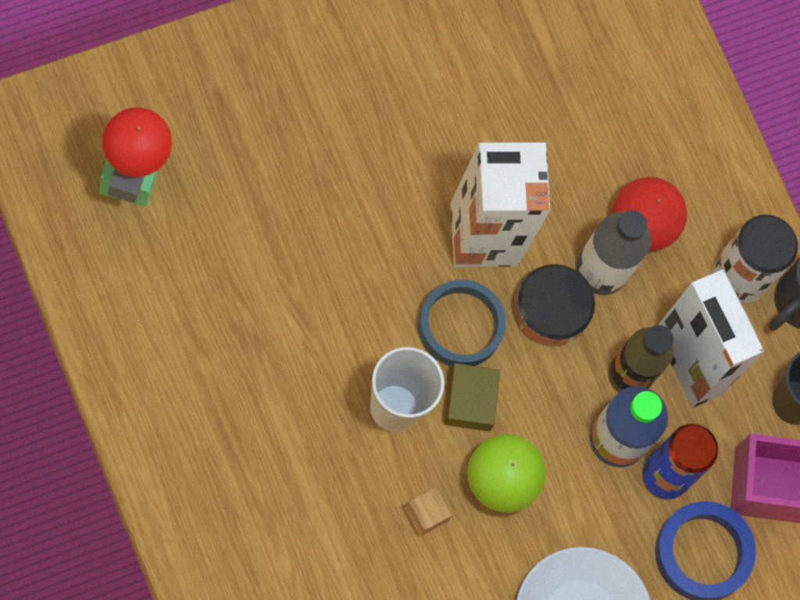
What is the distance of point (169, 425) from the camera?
9.939ft

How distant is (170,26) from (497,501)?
642mm

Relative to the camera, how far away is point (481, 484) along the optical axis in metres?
2.995

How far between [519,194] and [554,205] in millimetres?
220

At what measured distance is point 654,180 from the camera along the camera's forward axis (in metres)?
3.112

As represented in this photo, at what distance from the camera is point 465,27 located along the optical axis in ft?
10.505

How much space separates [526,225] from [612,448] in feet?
0.835

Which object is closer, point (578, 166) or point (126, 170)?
point (126, 170)

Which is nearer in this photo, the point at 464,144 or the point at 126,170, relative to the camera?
the point at 126,170

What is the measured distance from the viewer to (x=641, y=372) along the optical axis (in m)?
3.013

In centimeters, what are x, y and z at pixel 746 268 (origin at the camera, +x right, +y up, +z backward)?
(36.9, 3.4, -305.0)

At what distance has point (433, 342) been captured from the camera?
10.067 feet

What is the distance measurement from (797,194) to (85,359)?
1304 mm

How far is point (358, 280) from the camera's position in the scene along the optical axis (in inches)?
122.13

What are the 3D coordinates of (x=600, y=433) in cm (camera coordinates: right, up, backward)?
(21.2, -14.2, -303.4)

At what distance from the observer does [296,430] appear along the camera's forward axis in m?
3.046
